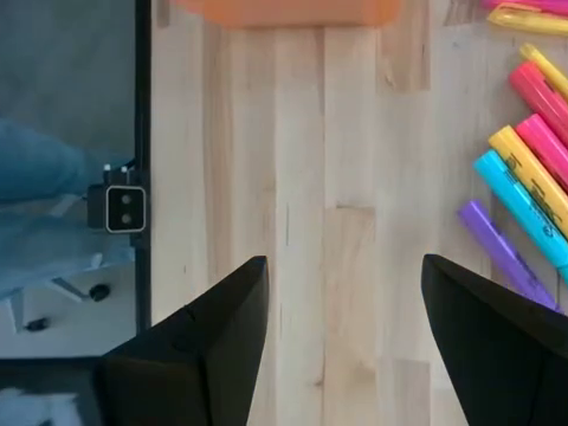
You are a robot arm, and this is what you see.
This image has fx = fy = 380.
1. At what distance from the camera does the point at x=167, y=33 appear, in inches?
The camera is 15.6 in from the point at x=167, y=33.
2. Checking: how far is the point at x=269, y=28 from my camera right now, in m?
0.349 m, roughly.
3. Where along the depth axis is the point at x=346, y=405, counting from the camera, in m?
0.320 m, roughly.
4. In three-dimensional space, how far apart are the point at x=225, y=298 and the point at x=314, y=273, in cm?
25.8 cm or so.
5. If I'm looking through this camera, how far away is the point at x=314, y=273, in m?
It's about 0.331 m away.
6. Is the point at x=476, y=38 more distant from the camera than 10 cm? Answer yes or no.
yes
